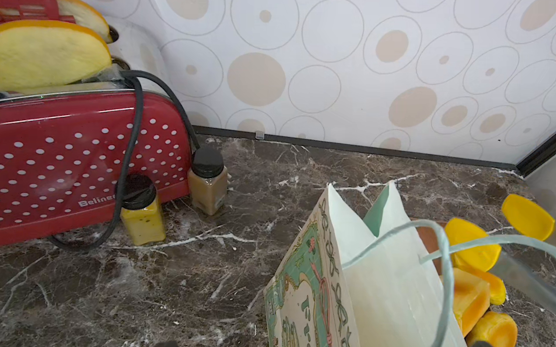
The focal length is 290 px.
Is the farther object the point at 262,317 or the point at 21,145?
the point at 262,317

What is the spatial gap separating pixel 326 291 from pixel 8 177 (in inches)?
13.81

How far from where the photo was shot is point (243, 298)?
16.86 inches

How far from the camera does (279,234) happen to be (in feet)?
1.63

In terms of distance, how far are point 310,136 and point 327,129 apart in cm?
4.2

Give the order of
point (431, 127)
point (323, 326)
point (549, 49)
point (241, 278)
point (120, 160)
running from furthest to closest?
point (431, 127), point (549, 49), point (241, 278), point (120, 160), point (323, 326)

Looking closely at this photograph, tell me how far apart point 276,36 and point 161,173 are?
0.27m

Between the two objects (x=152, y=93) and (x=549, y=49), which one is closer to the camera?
(x=152, y=93)

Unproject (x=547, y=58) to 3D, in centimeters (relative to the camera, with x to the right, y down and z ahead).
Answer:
(53.1, -21.3, 51.8)

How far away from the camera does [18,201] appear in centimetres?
38.0

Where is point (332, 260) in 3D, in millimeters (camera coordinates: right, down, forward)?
(40, 59, 204)

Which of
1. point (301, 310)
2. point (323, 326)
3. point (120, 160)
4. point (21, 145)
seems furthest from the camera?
point (120, 160)

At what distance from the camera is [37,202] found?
391 mm

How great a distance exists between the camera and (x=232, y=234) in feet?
1.59

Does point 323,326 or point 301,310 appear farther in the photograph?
point 301,310

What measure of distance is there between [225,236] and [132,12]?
336 mm

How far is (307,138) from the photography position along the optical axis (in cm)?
67.0

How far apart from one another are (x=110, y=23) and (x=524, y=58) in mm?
695

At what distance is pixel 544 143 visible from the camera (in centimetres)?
69.4

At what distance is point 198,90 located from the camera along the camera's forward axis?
57.7 cm

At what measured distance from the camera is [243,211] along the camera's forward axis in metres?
0.51

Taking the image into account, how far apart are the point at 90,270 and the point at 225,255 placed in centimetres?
17.1

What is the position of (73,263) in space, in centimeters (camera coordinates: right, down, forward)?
(-26.6, 11.4, 42.7)
